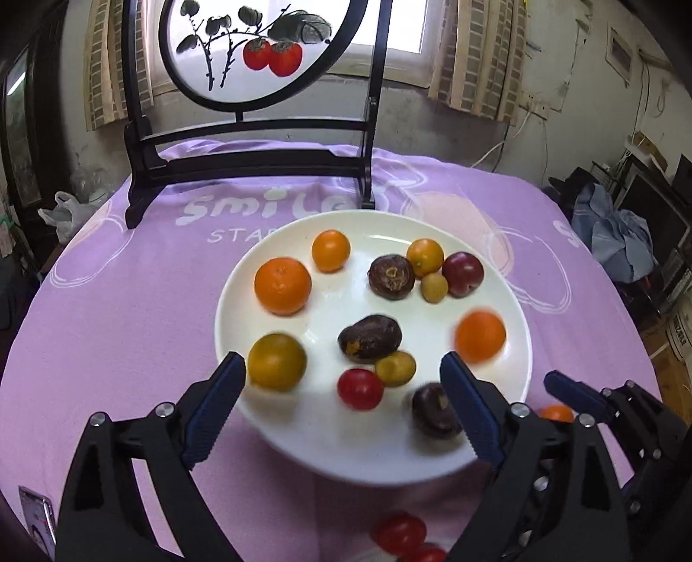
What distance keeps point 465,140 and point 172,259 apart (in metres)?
1.05

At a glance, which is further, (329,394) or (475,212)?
(475,212)

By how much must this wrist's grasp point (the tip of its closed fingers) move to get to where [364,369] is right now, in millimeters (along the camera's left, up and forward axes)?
(-15, -20, 33)

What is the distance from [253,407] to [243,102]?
1.083 feet

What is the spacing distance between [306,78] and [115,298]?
0.31 metres

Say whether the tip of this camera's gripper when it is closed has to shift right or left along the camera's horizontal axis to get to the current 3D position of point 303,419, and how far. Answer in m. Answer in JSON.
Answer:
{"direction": "left", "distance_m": 0.025}

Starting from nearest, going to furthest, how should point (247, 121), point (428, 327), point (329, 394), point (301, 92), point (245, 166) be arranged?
point (329, 394)
point (428, 327)
point (247, 121)
point (245, 166)
point (301, 92)

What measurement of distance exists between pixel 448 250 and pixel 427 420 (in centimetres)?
18.2

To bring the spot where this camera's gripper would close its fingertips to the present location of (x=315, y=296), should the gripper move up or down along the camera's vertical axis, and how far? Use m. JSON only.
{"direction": "up", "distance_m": 0.024}

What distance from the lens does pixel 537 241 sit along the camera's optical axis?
1.053 feet

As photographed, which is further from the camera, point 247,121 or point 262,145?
point 262,145

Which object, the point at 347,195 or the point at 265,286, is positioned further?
the point at 347,195

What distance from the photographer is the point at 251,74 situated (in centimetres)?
22.9

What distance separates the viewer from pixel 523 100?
68.4 centimetres

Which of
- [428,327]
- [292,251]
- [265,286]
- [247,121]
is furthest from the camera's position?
[247,121]

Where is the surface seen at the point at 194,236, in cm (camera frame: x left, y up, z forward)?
(17.2, 5.6, 27.3)

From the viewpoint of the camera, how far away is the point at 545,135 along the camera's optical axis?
30.42 inches

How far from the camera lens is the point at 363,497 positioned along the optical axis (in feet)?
0.43

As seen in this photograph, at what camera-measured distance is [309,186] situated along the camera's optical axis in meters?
0.36

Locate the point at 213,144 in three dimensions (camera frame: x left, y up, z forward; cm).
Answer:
(25.3, 27.7, 42.7)

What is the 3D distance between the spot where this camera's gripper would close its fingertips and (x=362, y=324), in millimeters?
49

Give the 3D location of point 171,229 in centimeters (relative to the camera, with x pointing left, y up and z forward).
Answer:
(21.5, 7.0, 28.2)

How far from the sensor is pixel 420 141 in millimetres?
883

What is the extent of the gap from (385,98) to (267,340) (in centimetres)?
93.3

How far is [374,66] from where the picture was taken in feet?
0.77

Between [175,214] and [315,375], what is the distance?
29.3 centimetres

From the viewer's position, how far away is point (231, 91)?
25.0 centimetres
